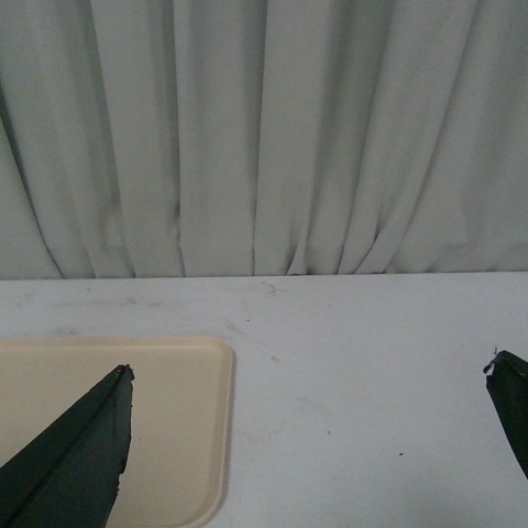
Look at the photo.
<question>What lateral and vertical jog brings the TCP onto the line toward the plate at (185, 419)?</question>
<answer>Left by 7.7 cm, down by 25.8 cm</answer>
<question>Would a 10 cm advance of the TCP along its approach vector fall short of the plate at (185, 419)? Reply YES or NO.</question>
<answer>YES</answer>
